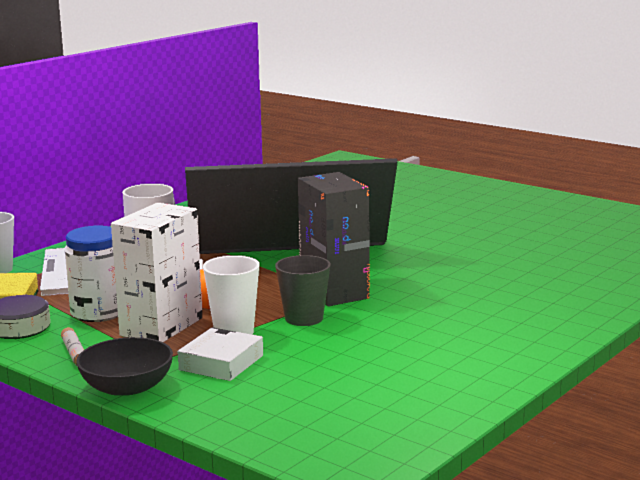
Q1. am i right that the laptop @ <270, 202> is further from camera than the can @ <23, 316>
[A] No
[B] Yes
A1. B

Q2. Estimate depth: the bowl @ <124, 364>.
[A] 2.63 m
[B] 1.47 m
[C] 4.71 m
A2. B

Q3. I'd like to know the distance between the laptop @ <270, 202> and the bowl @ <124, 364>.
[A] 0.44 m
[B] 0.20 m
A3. A

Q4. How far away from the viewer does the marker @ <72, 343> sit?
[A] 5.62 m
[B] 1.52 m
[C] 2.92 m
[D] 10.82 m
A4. B

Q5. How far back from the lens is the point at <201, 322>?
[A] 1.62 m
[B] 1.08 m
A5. A

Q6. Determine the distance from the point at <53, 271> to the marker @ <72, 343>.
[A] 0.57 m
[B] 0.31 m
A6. B

